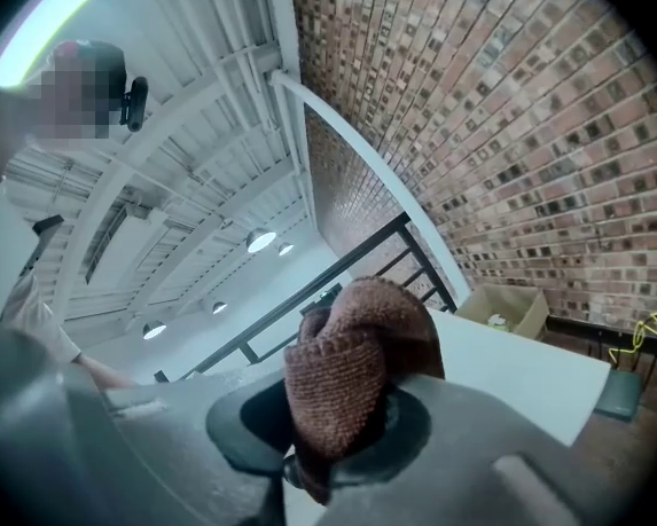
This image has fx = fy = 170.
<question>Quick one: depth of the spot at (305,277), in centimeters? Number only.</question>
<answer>558.1</answer>
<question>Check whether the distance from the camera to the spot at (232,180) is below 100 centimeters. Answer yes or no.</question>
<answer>no</answer>
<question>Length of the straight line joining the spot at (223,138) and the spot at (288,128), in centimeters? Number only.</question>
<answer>77.2</answer>
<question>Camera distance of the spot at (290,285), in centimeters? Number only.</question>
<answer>554.0</answer>
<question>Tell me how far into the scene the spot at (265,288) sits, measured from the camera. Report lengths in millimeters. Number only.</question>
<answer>5485</answer>
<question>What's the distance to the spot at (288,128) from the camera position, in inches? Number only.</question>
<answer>65.8</answer>
